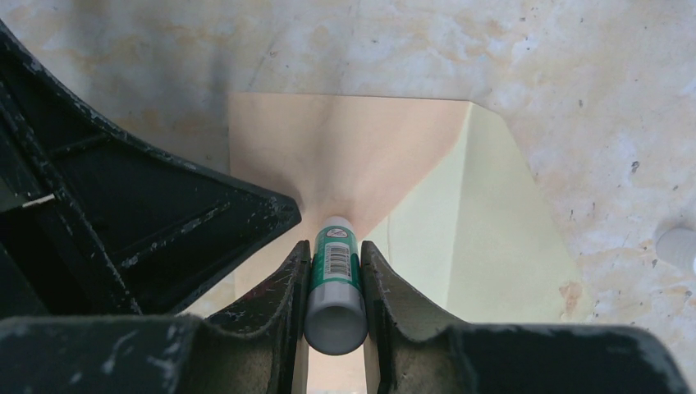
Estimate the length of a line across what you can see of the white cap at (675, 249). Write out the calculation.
Real size ~ 2.0 cm
Opposite edges: (675, 228), (675, 267)
Size in pixels = 267 - 228 = 39 px
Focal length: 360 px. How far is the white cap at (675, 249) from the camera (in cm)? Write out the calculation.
Distance from the camera = focal length * real size / size in pixels = 360 * 2.0 / 39 = 18.5 cm
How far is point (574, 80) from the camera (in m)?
0.16
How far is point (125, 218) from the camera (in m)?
0.12
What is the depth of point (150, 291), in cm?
11.9
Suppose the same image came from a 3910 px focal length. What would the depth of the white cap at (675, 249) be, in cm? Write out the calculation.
Distance from the camera = focal length * real size / size in pixels = 3910 * 2.0 / 39 = 200.5 cm
